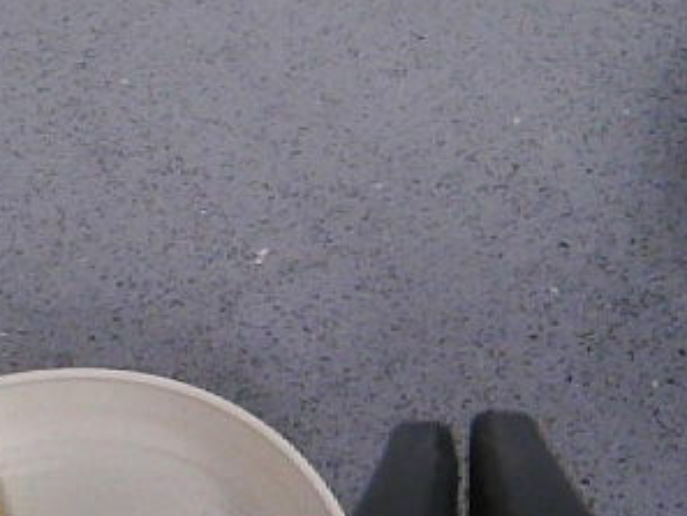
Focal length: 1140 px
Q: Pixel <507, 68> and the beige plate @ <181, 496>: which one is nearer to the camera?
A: the beige plate @ <181, 496>
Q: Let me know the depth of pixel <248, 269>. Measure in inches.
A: 16.4 inches
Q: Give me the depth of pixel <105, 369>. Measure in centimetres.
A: 39.3 centimetres
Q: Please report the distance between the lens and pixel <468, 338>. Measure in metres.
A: 0.387 metres
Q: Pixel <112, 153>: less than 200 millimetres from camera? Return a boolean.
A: false
